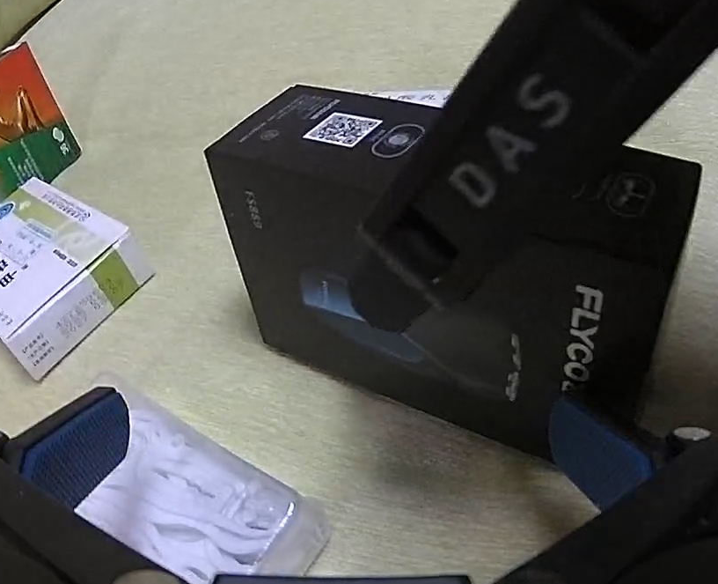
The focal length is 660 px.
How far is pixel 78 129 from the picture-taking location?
1.309ft

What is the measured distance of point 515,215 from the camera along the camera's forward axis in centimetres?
8.2

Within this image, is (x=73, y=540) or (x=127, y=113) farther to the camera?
(x=127, y=113)

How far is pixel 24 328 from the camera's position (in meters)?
0.23

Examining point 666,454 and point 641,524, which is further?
point 666,454

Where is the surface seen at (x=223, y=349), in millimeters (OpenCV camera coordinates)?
(-49, 21, 235)

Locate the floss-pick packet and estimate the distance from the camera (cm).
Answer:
(201, 505), 16.9 cm

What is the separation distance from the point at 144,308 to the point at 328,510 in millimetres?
123

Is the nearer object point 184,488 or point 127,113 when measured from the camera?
point 184,488

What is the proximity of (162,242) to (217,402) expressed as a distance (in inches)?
4.02

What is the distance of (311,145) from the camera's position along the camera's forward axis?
0.549 feet

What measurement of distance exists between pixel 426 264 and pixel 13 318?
0.21 meters

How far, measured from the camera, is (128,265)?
0.26 metres

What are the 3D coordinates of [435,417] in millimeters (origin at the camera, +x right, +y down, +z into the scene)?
(23, 37, 193)

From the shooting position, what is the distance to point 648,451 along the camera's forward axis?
0.10 m

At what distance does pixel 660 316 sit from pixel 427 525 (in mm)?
89

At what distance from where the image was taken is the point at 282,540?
162 millimetres

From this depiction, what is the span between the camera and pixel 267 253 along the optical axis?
0.614 feet
